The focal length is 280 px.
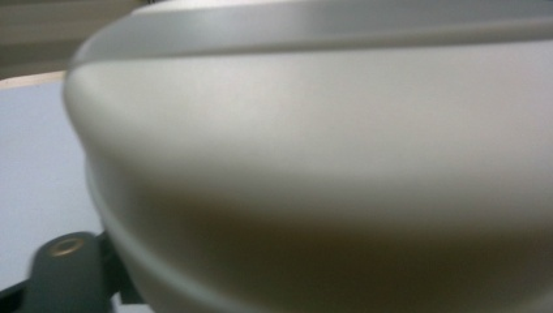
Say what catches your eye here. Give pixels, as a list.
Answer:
- lid [313, 131]

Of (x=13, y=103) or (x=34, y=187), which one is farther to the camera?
(x=13, y=103)

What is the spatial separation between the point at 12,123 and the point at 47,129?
3.9cm

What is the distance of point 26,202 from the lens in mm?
176

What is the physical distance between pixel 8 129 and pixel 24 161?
0.059m

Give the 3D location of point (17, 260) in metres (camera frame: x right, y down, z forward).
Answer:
(-0.134, 0.054, 0.146)

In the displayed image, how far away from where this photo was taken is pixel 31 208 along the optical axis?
6.80 inches

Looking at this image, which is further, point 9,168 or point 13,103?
point 13,103

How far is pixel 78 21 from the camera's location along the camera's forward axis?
1096 millimetres

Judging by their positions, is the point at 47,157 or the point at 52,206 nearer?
the point at 52,206

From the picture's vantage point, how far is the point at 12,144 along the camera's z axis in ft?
0.733

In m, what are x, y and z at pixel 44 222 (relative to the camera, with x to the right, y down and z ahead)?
(-0.136, 0.038, 0.165)

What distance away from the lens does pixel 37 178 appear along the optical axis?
0.636 feet

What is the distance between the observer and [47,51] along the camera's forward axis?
1100 mm

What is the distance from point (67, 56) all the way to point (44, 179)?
49.18 inches

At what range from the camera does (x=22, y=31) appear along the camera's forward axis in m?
1.033

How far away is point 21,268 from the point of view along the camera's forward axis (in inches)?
5.60
